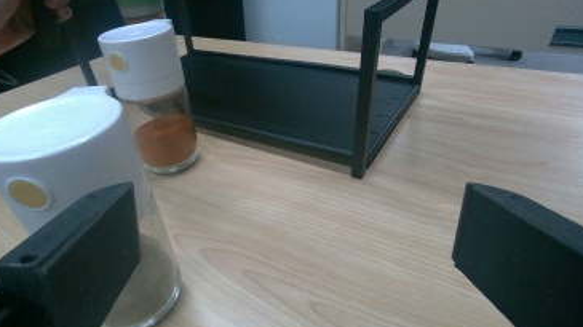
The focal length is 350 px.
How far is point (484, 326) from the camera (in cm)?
19.8
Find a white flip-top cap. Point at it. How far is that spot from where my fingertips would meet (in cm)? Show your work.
Where the fingertips would meet: pixel (292, 193), depth ~ 11.2 cm
White flip-top cap: pixel (139, 50), depth ~ 28.4 cm
Ahead = object depth - fingertip depth = 28.4 - 11.2 = 17.2 cm
Right of the fingertips ~ -11.1 cm
Down from the fingertips ~ -10.7 cm
Total distance = sqrt(ahead**2 + right**2 + down**2) = sqrt(17.2**2 + (-11.1)**2 + (-10.7)**2) = 23.1 cm
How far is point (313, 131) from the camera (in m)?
0.379
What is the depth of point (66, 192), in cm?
14.5
